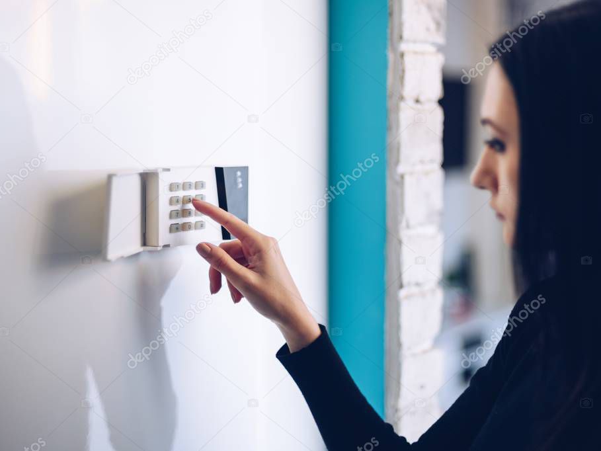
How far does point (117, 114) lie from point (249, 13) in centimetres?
24

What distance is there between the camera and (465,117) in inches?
63.7

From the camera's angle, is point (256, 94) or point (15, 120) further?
point (256, 94)

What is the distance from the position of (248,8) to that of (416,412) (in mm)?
652

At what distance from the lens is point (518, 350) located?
2.12 feet

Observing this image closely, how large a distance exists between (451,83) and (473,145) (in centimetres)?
19

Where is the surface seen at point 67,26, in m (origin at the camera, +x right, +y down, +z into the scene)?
(-0.21, -0.18, 0.53)

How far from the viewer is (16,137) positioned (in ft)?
1.65

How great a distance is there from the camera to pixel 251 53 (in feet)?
2.40

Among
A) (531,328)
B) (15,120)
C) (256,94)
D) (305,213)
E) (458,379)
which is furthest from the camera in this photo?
(458,379)

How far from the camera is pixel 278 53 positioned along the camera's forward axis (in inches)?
31.7

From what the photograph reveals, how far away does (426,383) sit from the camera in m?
0.94

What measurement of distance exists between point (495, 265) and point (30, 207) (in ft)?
4.81

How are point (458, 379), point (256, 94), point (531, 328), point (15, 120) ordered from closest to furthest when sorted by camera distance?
point (15, 120) < point (531, 328) < point (256, 94) < point (458, 379)

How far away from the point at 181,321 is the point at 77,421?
0.15 m

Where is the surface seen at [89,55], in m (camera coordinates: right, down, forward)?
(-0.20, -0.16, 0.55)

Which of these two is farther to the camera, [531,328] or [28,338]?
[531,328]

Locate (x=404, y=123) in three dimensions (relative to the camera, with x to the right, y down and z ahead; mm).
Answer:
(154, -150, 858)

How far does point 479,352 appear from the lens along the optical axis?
1.55 metres

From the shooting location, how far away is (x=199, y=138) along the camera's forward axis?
2.20ft

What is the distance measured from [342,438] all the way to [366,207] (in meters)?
0.37

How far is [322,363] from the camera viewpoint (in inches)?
26.1
